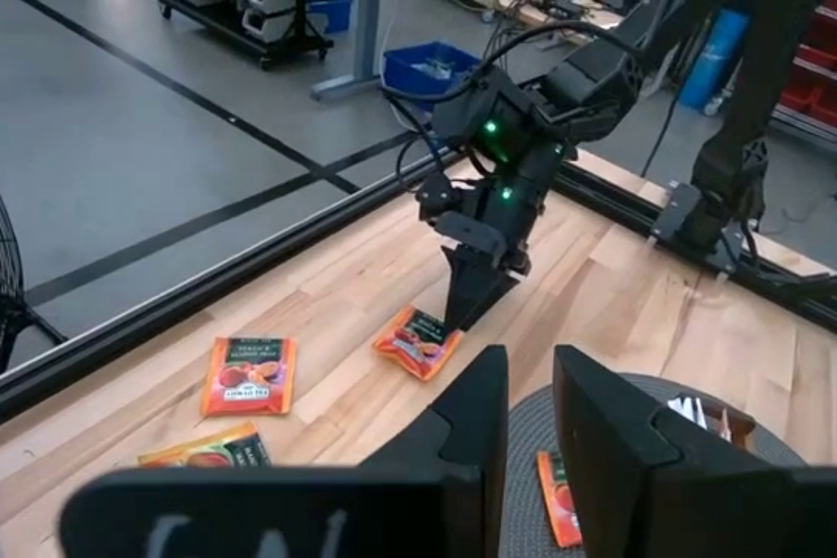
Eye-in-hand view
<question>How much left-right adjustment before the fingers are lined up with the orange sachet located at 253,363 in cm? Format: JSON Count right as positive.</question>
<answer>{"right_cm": -20.6}</answer>
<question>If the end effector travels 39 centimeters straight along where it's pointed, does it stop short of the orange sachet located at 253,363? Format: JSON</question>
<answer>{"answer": false}</answer>
